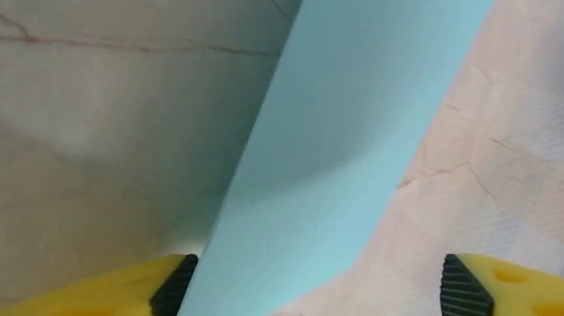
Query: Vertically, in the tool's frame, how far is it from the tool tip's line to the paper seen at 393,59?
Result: 3.2 centimeters up
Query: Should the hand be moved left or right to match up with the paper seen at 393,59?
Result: right
